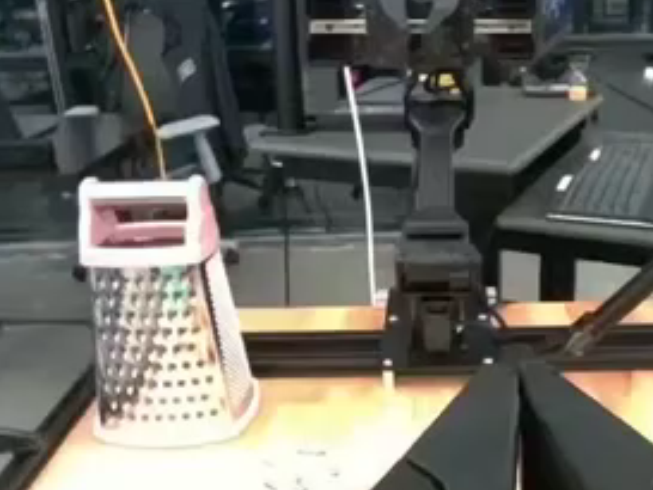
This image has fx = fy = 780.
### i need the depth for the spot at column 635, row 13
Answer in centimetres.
342

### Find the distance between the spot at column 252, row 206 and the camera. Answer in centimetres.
358

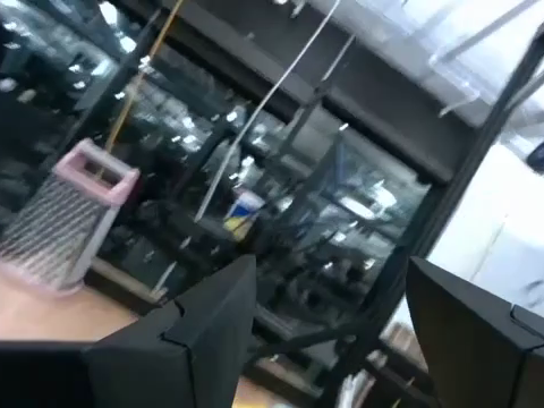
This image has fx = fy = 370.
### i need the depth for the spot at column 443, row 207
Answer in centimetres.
73

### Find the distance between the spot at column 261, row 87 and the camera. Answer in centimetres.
308

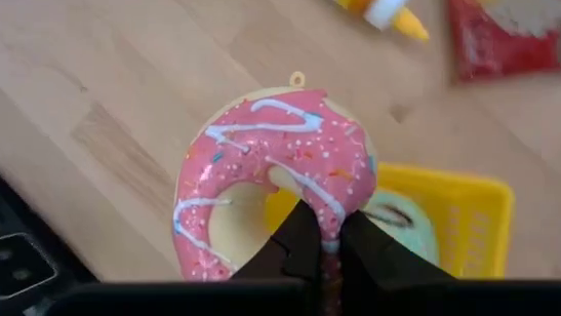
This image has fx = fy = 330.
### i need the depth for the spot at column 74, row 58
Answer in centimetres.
26

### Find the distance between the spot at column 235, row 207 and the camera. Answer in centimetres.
11

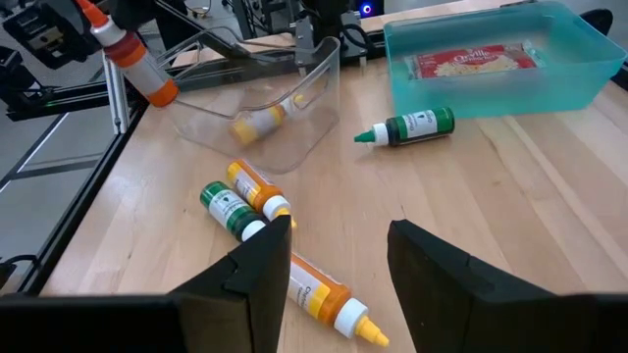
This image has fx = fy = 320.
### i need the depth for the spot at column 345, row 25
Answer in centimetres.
56

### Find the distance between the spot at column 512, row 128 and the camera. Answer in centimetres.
39

